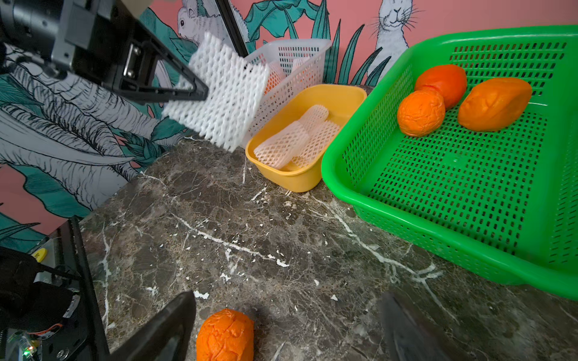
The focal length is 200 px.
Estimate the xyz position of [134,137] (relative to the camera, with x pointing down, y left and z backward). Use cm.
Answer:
(-13.7, 46.5, -61.9)

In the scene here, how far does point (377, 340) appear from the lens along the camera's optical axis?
219 mm

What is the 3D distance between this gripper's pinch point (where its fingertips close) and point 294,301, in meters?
0.196

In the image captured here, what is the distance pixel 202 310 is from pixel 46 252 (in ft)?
1.690

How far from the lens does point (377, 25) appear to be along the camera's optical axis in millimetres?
460

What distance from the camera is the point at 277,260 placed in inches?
12.19

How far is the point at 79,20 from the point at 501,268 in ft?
1.200

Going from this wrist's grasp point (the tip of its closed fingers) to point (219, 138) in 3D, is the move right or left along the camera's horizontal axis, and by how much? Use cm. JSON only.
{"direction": "left", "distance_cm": 7.5}

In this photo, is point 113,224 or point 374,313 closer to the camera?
point 374,313

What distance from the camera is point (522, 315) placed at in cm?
19.8

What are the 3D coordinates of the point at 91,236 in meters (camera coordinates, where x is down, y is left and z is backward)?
(0.116, 0.471, -0.489)

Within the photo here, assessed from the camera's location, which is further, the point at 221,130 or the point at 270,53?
the point at 270,53

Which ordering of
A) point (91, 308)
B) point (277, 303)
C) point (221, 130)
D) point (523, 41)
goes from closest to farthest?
point (221, 130), point (277, 303), point (523, 41), point (91, 308)

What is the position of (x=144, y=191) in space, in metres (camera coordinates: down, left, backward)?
(0.015, 0.379, -0.539)

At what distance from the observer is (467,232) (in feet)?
0.819

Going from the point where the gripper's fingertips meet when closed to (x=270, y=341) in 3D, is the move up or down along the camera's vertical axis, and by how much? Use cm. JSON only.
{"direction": "down", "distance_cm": 12.9}

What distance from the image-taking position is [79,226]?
1.757ft

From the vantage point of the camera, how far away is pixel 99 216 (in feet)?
1.748

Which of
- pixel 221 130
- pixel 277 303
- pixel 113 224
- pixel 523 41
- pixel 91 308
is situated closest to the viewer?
pixel 221 130

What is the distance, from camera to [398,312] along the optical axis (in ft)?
0.261

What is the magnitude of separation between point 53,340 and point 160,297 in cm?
18.4

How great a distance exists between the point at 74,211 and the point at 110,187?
0.100m

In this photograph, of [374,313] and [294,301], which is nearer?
[374,313]

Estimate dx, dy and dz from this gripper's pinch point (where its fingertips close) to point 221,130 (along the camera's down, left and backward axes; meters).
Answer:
(-0.107, 0.073, -0.128)

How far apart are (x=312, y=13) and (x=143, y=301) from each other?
2.305 feet

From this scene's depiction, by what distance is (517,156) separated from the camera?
0.287m
